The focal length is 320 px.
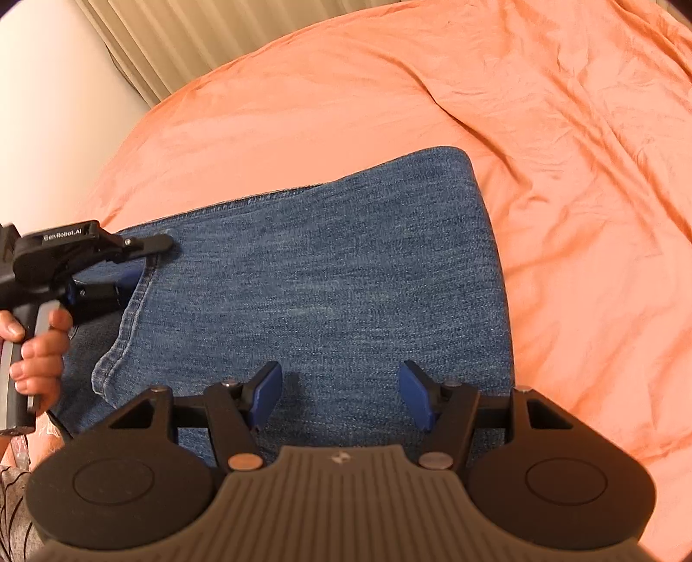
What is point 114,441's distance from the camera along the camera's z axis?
0.051 meters

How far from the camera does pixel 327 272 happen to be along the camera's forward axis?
183 mm

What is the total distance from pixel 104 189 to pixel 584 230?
2.773ft

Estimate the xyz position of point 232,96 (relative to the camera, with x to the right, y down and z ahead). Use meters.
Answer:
(-0.225, -0.404, 0.541)

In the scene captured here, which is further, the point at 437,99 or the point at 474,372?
the point at 437,99

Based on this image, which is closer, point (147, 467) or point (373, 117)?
point (147, 467)

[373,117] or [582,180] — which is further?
[373,117]

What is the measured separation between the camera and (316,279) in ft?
0.598

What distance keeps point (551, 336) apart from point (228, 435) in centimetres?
16.6

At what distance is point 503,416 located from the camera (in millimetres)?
79

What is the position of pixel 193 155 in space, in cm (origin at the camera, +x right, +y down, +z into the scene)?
(-24.0, -22.0, 44.3)

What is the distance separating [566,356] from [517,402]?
0.098 m

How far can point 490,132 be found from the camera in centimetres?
24.9

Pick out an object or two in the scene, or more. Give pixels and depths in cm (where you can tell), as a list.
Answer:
- hem (129,311)
- jeans (328,281): 17.9 cm
- orange sheet (562,151): 21.2 cm

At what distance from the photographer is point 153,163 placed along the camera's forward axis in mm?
503

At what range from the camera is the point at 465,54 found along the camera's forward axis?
0.349m

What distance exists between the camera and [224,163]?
0.385 metres

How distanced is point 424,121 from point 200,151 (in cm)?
35.3
